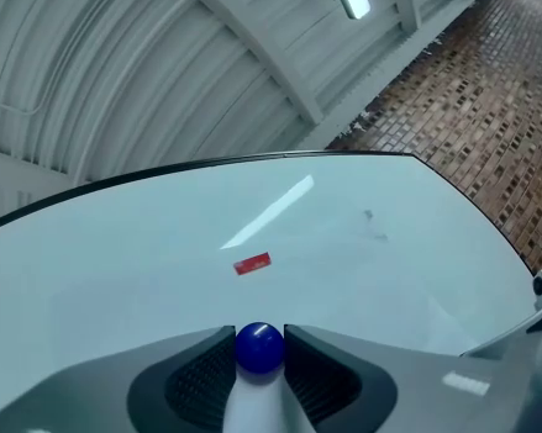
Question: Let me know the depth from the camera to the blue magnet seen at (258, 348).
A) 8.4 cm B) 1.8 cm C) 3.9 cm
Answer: A

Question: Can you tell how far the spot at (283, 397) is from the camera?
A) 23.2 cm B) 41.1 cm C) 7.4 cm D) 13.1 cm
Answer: C

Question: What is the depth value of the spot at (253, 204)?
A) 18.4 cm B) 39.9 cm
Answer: A

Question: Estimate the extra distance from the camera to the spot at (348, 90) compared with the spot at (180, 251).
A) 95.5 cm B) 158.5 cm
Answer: B

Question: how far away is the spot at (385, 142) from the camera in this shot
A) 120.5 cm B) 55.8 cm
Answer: A

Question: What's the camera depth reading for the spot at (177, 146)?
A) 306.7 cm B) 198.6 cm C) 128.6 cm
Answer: C

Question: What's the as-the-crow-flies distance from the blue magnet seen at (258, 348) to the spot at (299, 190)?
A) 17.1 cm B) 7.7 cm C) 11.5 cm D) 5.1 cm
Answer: A

